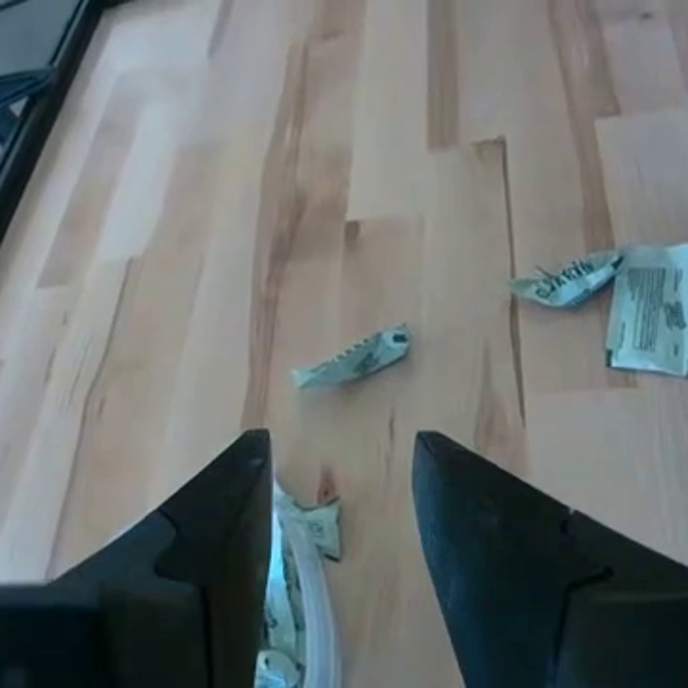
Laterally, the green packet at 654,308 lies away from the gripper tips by 6 inches to the right.
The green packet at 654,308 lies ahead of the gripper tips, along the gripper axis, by 6 inches.
